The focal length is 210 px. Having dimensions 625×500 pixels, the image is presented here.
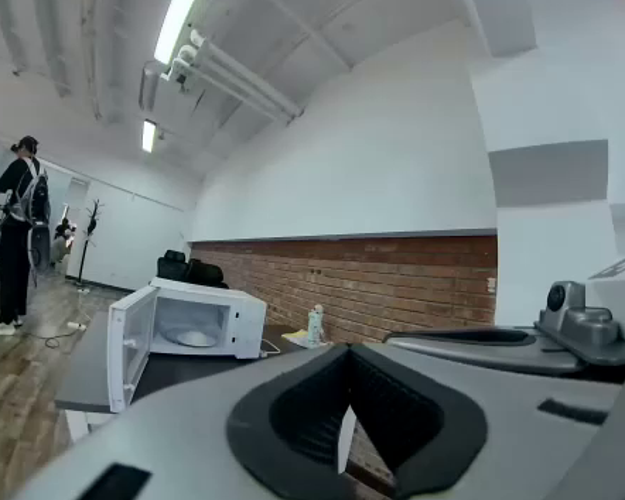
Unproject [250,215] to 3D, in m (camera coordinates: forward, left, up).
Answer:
(2.241, 0.654, 0.361)

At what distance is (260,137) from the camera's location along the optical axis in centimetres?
276.0

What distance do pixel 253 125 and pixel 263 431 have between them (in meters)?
3.478

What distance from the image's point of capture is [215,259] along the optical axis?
3237 mm

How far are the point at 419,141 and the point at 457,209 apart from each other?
44.9cm

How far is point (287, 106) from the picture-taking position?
6.476ft

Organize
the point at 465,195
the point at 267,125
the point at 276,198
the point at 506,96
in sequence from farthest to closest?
the point at 267,125 → the point at 276,198 → the point at 465,195 → the point at 506,96

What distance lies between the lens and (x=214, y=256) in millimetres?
3319

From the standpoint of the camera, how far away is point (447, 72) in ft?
2.854

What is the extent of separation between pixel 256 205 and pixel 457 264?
1913mm

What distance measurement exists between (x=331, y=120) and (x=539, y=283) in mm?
1749

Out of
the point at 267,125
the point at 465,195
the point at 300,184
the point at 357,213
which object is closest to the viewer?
the point at 465,195

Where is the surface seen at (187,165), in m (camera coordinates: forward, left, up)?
(4.568, 2.985, 1.922)

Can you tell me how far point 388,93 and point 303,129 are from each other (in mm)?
942

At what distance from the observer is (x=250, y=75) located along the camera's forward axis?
164.3 centimetres

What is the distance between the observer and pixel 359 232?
113.2cm

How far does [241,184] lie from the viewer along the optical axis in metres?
2.747

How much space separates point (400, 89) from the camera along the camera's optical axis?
1.114 m

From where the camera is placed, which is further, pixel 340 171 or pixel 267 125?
pixel 267 125

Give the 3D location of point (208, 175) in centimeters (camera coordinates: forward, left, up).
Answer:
(464.5, 243.5, 167.8)

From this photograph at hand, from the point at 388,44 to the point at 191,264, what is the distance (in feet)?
8.649

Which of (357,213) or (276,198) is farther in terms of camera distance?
(276,198)

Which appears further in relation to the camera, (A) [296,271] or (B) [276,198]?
(B) [276,198]
